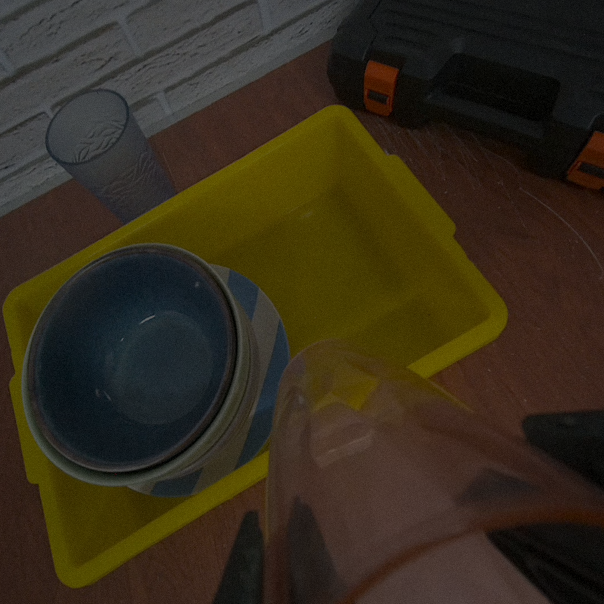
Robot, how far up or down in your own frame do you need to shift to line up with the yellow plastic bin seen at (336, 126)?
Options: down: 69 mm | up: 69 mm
up: 69 mm
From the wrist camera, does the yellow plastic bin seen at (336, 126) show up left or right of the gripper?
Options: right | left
right
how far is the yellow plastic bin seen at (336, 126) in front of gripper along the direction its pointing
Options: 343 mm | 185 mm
343 mm
